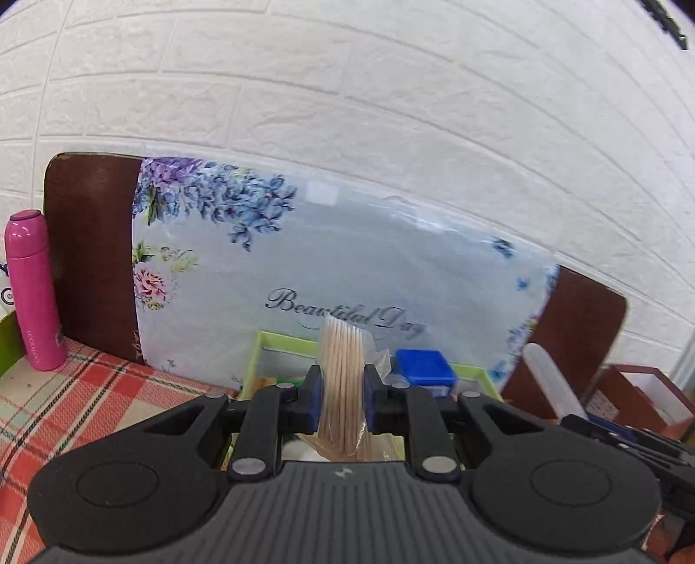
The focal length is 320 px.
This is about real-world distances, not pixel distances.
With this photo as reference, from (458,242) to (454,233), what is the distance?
11mm

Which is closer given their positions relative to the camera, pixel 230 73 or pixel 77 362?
pixel 230 73

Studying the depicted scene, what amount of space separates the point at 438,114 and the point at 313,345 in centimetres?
27.9

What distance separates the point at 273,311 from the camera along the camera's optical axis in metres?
0.33

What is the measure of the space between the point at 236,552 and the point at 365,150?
31.5 cm

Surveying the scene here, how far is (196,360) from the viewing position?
35.9cm

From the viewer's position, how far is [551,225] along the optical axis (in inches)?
13.04

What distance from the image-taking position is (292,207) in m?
0.29

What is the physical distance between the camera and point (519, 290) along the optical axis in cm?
33.9

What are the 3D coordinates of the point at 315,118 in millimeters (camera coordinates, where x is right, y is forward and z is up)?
(-26, 276, 168)

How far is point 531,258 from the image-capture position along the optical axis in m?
0.33

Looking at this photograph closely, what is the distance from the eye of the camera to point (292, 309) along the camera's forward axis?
0.34 metres

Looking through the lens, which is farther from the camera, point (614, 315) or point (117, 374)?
point (614, 315)

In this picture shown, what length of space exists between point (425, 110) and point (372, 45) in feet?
0.28

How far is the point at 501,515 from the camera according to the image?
4.2 cm

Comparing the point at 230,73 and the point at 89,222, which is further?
the point at 89,222

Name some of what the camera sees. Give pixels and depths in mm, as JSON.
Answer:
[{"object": "blue container", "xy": [423, 367], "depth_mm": 303}, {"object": "green box", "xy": [278, 347], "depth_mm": 353}]

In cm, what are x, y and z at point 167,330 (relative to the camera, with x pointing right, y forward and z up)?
(-20.5, 33.6, -4.4)
